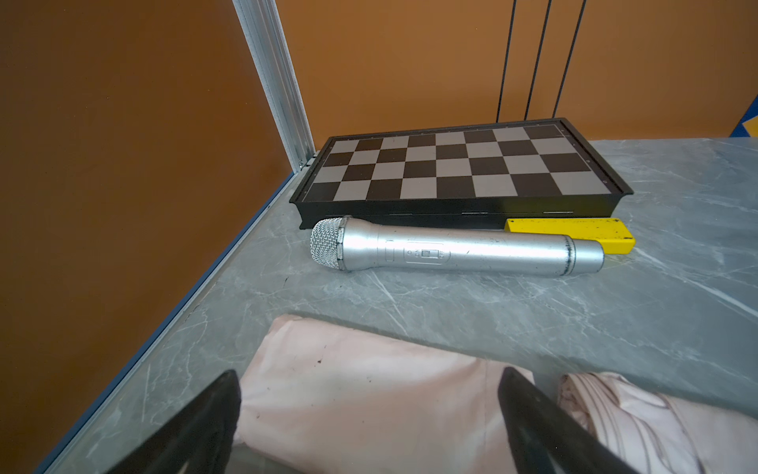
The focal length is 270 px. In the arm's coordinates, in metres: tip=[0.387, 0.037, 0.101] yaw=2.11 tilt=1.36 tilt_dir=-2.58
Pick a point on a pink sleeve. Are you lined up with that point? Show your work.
Pink sleeve: pixel (369, 394)
Going straight down, the gripper lands at: (386, 443)
Offset right in the image ≈ -0.009 m
Offset up in the image ≈ 0.025 m
Image right, in the arm's axes = (cos(yaw), sin(yaw)) = (cos(2.11), sin(2.11)) = (-0.513, 0.858)
Image up, in the arm's axes = (-sin(yaw), cos(yaw)) = (-0.858, -0.513)
Move = offset right × image right + offset up × image up = -0.009 × (-0.513, 0.858) + 0.025 × (-0.858, -0.513) = (-0.017, -0.021) m
Goal = tip + move = (0.387, 0.037) + (-0.017, -0.021) = (0.370, 0.016) m
Distance to move = √((-0.017)² + (-0.021)²) = 0.027 m
Lined up (within 0.02 m)? 0.027 ≥ 0.02, so no
